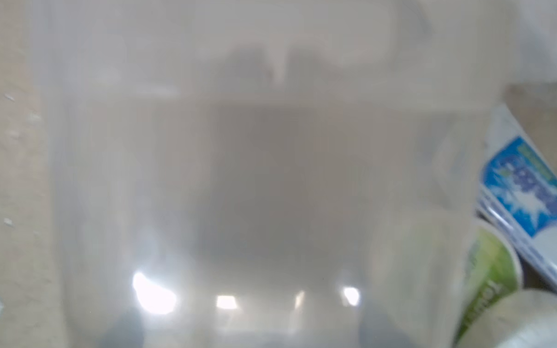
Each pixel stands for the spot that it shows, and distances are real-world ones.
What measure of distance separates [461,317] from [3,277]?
6.80 inches

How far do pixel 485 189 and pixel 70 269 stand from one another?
154mm

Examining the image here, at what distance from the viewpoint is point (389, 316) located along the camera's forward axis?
0.12 meters

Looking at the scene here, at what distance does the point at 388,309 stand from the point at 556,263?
0.182 feet

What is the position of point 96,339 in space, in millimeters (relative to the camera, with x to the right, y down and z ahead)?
(-72, 60, 122)

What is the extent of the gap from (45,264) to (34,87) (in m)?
0.07

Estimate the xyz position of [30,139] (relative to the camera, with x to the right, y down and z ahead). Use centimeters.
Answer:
(-9.6, -1.2, 11.1)

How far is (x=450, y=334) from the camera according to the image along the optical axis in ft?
0.38

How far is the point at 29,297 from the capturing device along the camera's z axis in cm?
12.1

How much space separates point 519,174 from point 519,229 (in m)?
0.02

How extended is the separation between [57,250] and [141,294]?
39 mm

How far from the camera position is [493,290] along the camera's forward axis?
0.383 ft

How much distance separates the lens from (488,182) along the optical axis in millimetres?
111

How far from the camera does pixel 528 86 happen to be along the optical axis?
0.11 metres

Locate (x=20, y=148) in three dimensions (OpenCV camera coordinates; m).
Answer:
(-0.101, -0.009, 0.112)

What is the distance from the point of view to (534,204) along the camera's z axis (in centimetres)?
11.0

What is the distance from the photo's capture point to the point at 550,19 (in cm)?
10.9

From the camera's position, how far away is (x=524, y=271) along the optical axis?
12.2 centimetres
